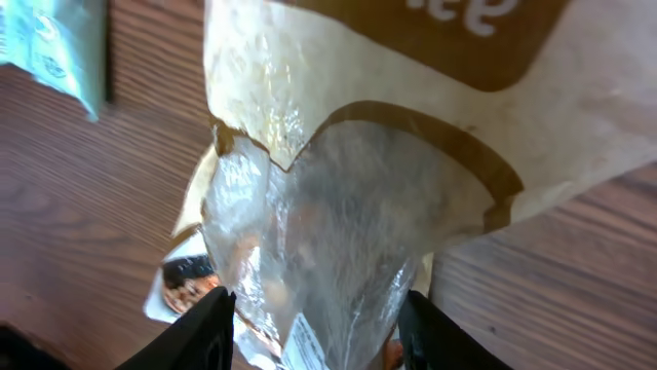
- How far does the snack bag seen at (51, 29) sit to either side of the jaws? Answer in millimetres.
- left: 111 millimetres
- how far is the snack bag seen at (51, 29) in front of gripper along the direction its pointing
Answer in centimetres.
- 7.4 centimetres
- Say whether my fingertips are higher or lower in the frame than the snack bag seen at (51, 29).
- lower
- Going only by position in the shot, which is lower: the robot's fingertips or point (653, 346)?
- point (653, 346)
